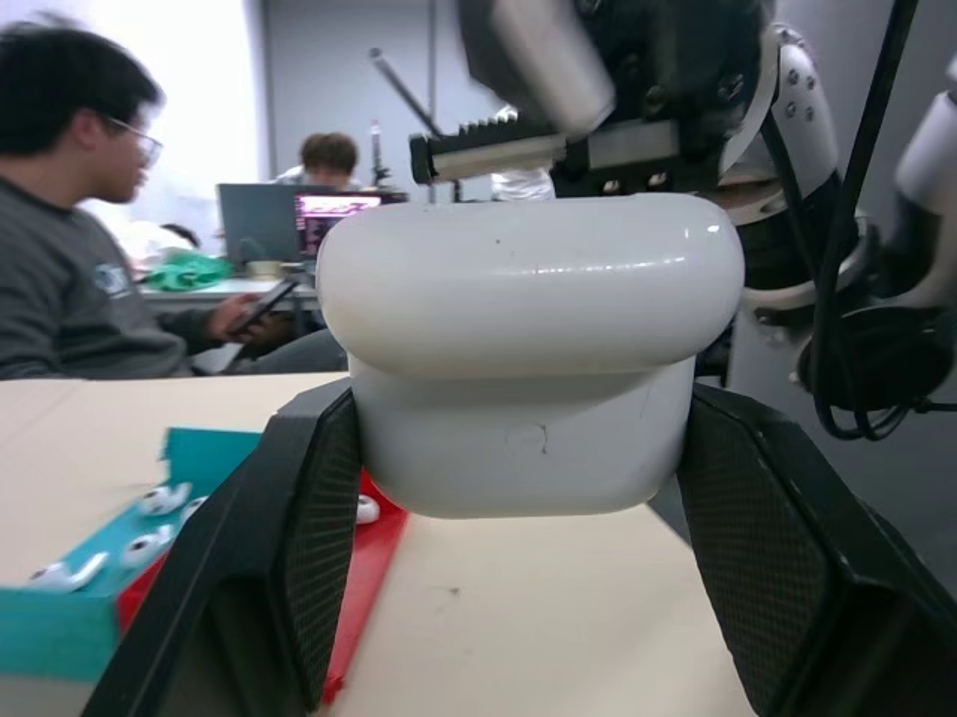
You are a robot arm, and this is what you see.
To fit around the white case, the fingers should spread 49 millimeters.
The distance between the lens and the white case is 76 millimeters.
